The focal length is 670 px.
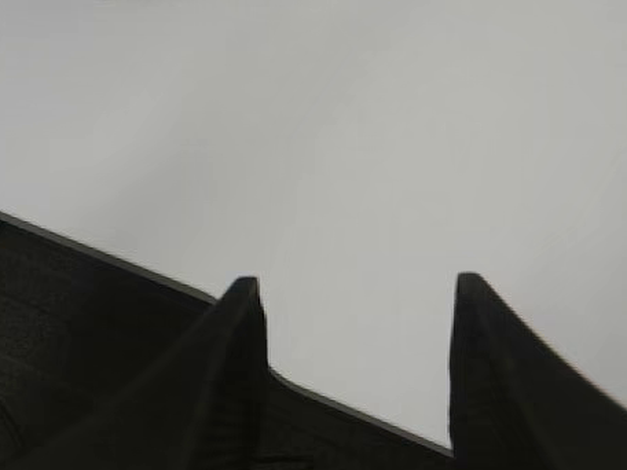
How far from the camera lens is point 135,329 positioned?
118.2cm

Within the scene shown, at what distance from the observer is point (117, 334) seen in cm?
117.9

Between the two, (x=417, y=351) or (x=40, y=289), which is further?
(x=40, y=289)

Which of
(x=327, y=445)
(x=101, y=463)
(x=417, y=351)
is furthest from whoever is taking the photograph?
(x=327, y=445)

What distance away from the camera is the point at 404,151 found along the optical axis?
1.249 ft

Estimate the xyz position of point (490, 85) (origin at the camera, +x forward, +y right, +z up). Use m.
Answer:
(0.398, 0.107, 0.090)

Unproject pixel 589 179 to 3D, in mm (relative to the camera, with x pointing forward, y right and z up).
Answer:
(367, 154, 31)

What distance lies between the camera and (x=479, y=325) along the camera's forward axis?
9.7 cm

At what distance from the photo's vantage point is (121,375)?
114.9 centimetres

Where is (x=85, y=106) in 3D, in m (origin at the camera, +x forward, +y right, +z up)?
(0.402, -0.133, 0.076)

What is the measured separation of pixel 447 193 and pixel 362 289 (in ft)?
0.241

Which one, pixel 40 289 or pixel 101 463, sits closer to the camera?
pixel 101 463

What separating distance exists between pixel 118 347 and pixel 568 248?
95.5 cm

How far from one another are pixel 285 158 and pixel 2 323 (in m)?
0.981

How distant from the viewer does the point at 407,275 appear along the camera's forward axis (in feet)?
1.142

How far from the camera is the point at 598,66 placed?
1.314 feet

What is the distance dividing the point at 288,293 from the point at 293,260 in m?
0.018

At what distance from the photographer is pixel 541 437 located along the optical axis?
0.071m

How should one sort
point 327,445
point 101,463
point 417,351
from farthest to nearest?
point 327,445, point 417,351, point 101,463

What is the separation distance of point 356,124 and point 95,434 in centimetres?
32.9

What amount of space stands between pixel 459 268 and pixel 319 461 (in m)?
0.833

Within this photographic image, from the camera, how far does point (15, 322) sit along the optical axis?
47.23 inches

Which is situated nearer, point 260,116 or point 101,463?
point 101,463
